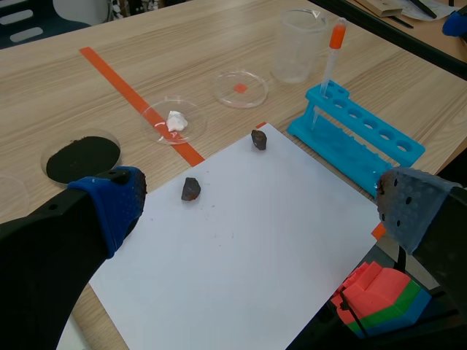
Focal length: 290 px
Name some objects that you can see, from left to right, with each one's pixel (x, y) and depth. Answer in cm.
1. clear petri dish: [14, 195], 30.9 cm
2. dark plastic chair: [44, 16], 102.8 cm
3. black powder: [88, 156], 34.8 cm
4. clear petri dish: [154, 119], 40.2 cm
5. dark brown rock: [191, 190], 31.7 cm
6. clear petri dish: [240, 88], 46.5 cm
7. white paper sheet: [241, 249], 29.8 cm
8. dark brown rock: [259, 138], 37.4 cm
9. clear plastic beaker: [300, 32], 41.5 cm
10. plastic dropper: [336, 40], 29.5 cm
11. blue test tube rack: [365, 167], 36.9 cm

